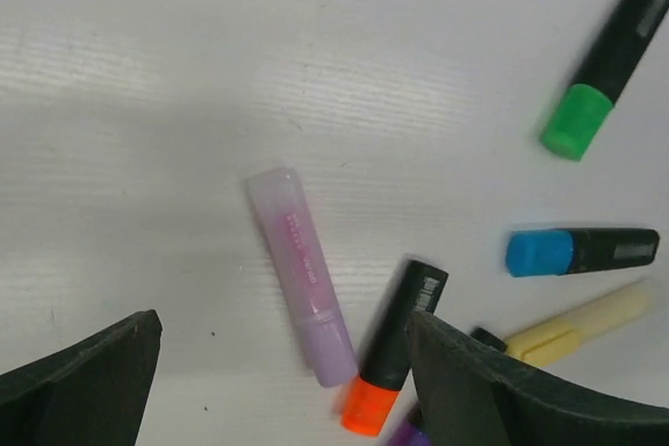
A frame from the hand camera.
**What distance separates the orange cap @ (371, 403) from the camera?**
10.2 in

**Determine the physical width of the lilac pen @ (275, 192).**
1.0 in

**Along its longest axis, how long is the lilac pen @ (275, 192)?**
4.6 in

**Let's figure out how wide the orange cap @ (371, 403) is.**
1.0 in

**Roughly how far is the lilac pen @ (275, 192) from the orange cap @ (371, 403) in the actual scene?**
5.2 in

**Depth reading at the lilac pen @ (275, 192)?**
8.7 in

